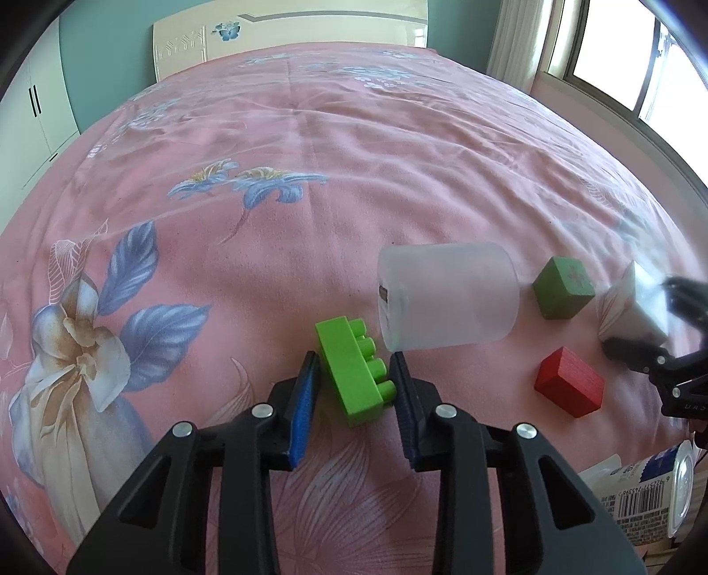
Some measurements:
depth of the point at 457,196
Options: 7.6 inches | 4.6 inches
7.6 inches
depth of the green toy brick located at 356,376
Options: 3.8 inches | 1.9 inches
3.8 inches
depth of the pink bedspread located at 354,146
Options: 8.8 inches | 19.2 inches | 4.0 inches
8.8 inches
depth of the frosted plastic cup located at 447,298
Options: 4.0 inches | 2.4 inches
4.0 inches
